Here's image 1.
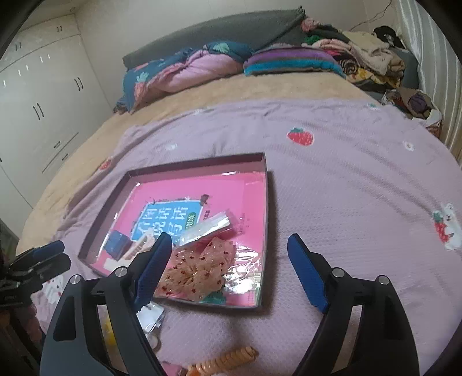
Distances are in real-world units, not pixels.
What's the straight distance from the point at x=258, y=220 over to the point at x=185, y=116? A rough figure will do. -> 19 inches
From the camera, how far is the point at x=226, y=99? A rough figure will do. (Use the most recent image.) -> 25 inches
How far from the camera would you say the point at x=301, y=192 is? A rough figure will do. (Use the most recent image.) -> 10 inches
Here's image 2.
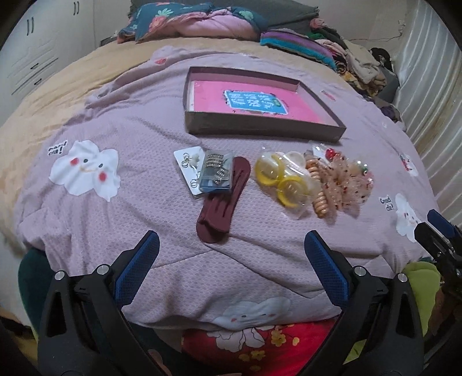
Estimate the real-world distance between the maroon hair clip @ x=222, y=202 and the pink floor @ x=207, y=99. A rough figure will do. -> 9 inches
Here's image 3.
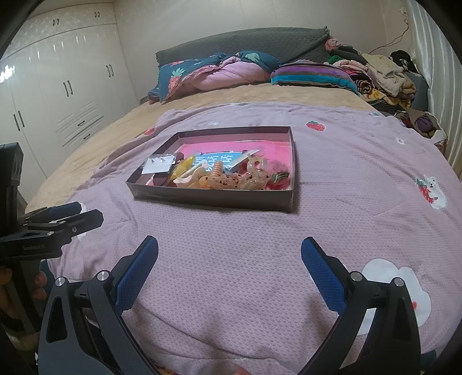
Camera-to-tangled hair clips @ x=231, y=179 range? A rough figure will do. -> 10 inches
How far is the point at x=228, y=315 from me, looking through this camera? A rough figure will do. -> 6 inches
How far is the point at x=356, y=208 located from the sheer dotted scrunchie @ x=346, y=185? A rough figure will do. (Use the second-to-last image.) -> 2 inches
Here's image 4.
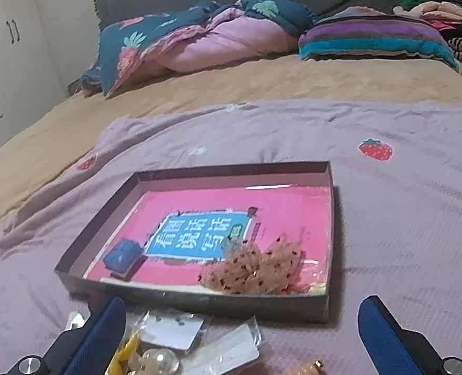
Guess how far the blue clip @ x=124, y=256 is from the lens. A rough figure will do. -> 14 inches
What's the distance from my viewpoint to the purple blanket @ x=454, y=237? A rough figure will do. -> 11 inches
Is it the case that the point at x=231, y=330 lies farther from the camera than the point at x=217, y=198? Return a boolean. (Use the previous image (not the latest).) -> false
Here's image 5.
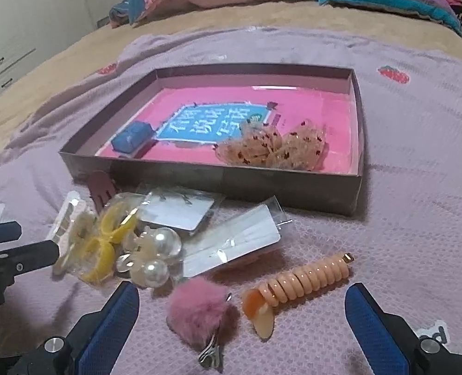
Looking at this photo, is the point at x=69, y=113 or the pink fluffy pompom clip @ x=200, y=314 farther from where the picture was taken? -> the point at x=69, y=113
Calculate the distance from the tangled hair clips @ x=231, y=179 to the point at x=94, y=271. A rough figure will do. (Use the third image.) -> 11 inches
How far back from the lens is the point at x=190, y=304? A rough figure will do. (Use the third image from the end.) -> 6 inches
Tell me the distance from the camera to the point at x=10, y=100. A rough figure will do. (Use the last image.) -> 31 inches
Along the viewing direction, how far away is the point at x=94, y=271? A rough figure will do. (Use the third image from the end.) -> 8 inches
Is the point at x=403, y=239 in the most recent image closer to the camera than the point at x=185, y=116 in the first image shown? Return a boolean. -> true
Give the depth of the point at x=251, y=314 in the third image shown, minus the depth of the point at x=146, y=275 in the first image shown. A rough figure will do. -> 3 inches
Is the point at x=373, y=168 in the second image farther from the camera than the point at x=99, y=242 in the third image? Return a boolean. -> true
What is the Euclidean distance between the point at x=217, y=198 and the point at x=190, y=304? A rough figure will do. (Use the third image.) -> 6 inches
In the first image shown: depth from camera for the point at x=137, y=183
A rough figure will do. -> 15 inches
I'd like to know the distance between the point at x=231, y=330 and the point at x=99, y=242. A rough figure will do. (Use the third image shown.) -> 10 inches
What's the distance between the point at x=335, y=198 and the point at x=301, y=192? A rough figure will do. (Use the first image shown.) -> 2 inches
